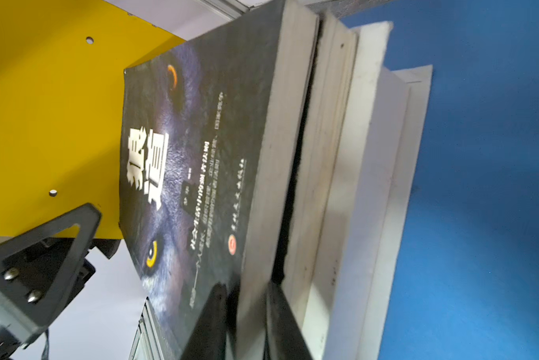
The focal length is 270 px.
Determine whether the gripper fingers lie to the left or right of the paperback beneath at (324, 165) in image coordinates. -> left
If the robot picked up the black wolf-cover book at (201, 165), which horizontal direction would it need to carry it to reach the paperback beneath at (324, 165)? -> right
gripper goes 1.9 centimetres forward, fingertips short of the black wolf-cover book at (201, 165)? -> yes
